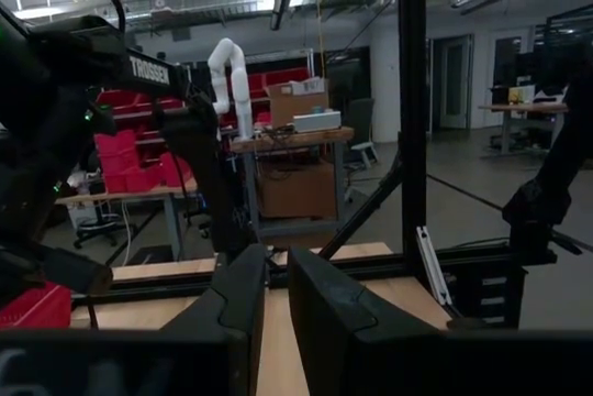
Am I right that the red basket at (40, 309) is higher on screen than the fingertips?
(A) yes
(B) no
(B) no
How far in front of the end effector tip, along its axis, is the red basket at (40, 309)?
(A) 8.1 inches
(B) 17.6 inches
(A) 8.1 inches
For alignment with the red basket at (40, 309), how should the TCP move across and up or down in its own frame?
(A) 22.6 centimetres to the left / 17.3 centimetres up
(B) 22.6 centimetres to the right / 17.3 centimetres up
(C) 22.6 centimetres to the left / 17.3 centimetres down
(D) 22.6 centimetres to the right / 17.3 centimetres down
(C) 22.6 centimetres to the left / 17.3 centimetres down
